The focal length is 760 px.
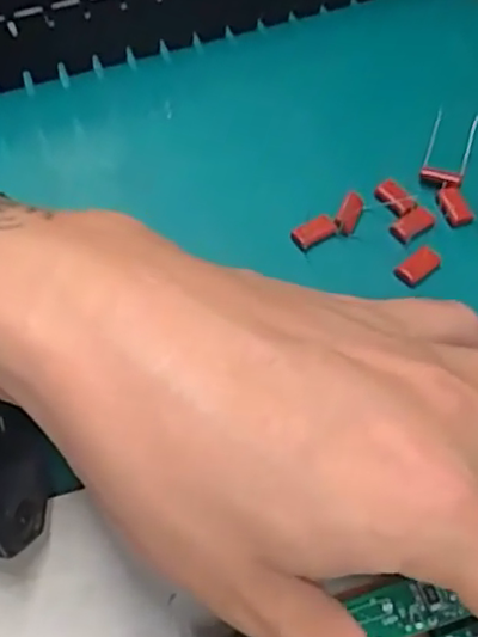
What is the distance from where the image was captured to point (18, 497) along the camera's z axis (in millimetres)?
208

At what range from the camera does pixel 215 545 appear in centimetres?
15.8

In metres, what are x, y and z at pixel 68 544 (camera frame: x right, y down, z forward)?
(-0.052, 0.069, 0.228)

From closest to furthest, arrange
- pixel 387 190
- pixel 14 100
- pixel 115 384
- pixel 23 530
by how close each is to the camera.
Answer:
pixel 115 384
pixel 23 530
pixel 387 190
pixel 14 100

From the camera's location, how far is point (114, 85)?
34.3 cm

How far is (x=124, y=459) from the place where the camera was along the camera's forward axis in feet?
0.507

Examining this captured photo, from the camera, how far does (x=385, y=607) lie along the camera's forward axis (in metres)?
0.207

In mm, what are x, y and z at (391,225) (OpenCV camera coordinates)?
(58, -35, 293)

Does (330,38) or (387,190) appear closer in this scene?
(387,190)

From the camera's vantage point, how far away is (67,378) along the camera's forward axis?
15.3 cm

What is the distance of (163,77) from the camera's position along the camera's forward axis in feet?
1.131

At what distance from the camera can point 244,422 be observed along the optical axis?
5.96 inches

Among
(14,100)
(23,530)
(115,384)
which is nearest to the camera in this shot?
(115,384)

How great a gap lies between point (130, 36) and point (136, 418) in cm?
23.9

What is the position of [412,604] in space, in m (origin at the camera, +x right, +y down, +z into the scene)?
(0.048, 0.079, 0.207)

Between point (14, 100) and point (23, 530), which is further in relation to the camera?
point (14, 100)

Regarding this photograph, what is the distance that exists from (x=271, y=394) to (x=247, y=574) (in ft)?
0.130

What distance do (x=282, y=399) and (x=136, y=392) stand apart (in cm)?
2.9

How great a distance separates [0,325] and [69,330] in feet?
0.051

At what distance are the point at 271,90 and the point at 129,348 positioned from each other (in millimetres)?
212

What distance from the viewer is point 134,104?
337 millimetres

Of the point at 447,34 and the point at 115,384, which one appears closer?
the point at 115,384
